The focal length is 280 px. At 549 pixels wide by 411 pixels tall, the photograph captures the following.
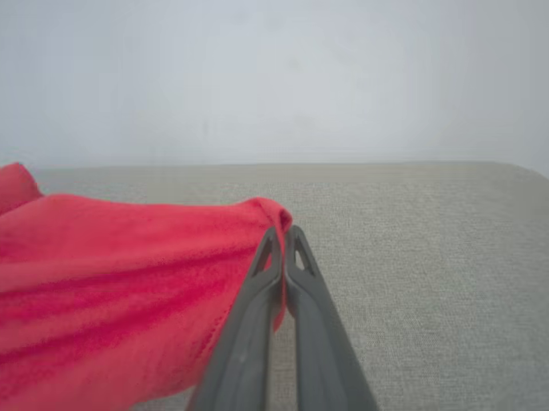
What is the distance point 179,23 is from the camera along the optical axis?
1.405 ft

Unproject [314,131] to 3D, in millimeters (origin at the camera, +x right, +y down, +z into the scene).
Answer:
(70, -128, 491)

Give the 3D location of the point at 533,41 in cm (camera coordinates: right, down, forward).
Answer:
(37.8, -24.2, 38.5)

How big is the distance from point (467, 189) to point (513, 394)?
0.721 ft

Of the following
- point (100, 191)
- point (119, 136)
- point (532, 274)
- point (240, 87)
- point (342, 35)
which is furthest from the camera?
point (119, 136)

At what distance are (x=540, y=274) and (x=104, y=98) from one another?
2.026 ft

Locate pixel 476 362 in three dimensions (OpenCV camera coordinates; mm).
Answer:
(119, 93, 148)

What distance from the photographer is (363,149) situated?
0.498m

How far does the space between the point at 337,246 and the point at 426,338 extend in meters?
0.094

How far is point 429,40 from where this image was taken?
1.326 ft

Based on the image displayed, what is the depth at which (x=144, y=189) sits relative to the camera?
340 mm

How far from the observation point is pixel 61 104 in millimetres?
507

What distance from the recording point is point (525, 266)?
0.661 ft

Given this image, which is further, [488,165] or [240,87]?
[240,87]

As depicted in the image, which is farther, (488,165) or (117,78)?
(117,78)

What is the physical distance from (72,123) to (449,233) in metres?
0.612

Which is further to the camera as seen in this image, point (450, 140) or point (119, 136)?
point (119, 136)

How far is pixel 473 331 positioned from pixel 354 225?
121mm

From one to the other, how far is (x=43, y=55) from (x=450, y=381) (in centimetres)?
65.6

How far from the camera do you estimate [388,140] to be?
1.594 ft

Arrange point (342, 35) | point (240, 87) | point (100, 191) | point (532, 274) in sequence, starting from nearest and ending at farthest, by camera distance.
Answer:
point (532, 274), point (100, 191), point (342, 35), point (240, 87)

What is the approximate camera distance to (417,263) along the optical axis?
21.1 centimetres

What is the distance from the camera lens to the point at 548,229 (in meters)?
0.236
